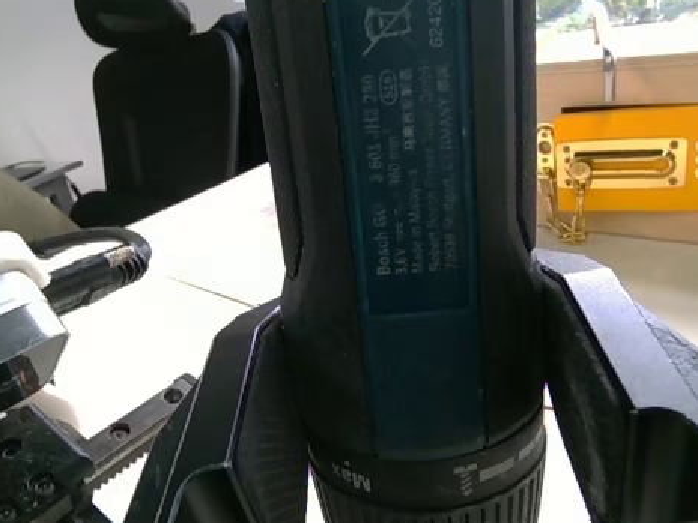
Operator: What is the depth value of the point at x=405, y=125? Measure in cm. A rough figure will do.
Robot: 7 centimetres
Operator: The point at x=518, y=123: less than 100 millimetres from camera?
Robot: yep
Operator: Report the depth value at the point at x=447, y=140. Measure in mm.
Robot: 66 millimetres
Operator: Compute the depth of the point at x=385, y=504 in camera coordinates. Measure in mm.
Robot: 83 millimetres
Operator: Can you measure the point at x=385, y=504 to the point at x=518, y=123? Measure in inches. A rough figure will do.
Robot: 2 inches
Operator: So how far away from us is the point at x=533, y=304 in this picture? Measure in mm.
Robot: 78 millimetres
